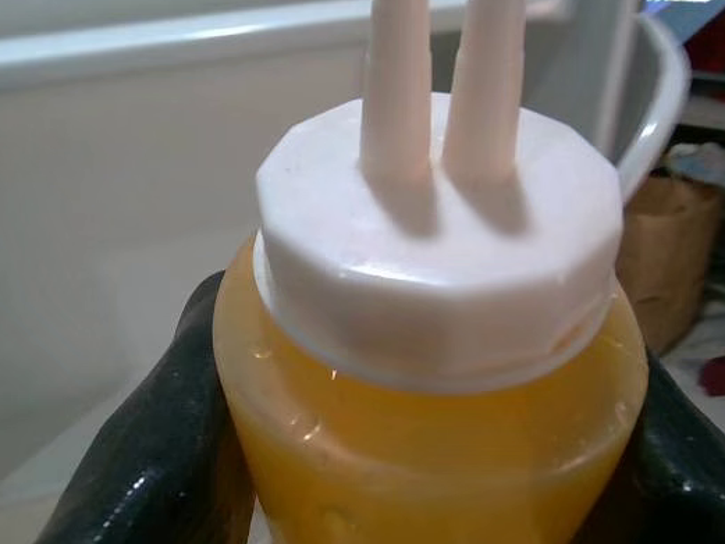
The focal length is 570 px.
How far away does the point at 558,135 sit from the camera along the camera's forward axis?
66mm

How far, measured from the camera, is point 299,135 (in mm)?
65

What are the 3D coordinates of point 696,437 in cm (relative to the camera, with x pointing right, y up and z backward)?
(3.5, -1.7, -5.8)

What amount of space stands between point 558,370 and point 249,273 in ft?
0.12

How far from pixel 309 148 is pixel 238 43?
0.18m

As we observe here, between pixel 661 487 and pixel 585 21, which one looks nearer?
pixel 661 487

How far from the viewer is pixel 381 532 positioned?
58mm

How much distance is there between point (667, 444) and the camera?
58mm

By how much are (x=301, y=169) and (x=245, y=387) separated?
0.080ft

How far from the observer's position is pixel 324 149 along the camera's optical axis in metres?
0.06

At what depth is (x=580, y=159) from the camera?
0.06m

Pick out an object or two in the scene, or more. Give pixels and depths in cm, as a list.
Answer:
- orange squeeze bottle [425, 475]: 5.5 cm

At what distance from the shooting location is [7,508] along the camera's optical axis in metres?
0.28

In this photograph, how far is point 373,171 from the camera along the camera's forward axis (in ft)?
0.20

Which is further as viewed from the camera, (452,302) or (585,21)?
(585,21)

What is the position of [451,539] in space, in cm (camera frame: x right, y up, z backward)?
(0.9, -2.8, -5.8)
